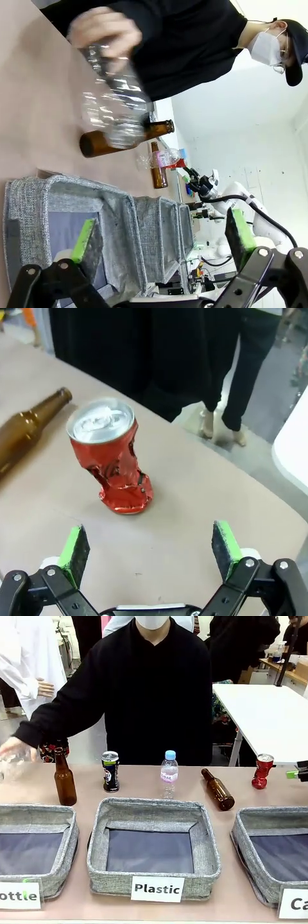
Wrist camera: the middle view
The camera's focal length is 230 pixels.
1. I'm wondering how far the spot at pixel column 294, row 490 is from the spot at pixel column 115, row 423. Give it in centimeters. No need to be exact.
The distance is about 141 cm.
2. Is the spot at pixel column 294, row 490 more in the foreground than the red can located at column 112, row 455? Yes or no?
no
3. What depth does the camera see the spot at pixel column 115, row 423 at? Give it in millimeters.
165 mm.
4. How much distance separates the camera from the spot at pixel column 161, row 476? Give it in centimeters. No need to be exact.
The camera is 28 cm from the spot at pixel column 161, row 476.
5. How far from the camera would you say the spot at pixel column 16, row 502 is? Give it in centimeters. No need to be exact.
It's 26 cm away.
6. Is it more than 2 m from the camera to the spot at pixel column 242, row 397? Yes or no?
no
